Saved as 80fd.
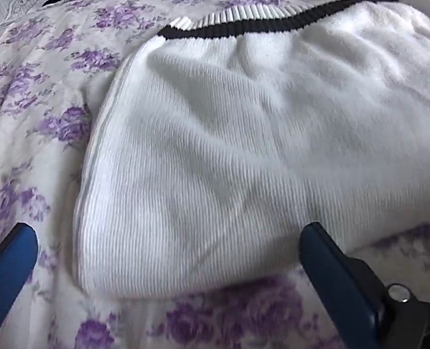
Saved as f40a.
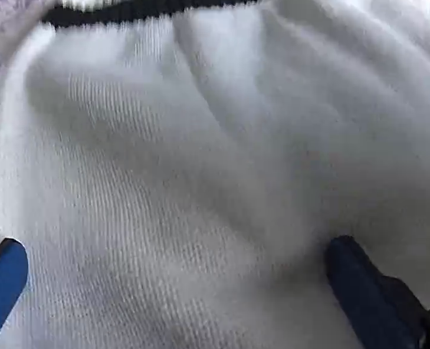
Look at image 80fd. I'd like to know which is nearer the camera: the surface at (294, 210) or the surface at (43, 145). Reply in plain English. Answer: The surface at (294, 210) is closest.
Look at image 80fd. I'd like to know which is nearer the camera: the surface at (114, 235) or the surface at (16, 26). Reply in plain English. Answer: The surface at (114, 235) is closest.
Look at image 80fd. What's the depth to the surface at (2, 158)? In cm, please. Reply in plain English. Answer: 18.7 centimeters or so.
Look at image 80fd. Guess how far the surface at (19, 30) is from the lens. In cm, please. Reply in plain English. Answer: About 36.4 centimeters.
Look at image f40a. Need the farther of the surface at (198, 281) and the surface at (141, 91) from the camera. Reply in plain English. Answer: My answer is the surface at (141, 91).
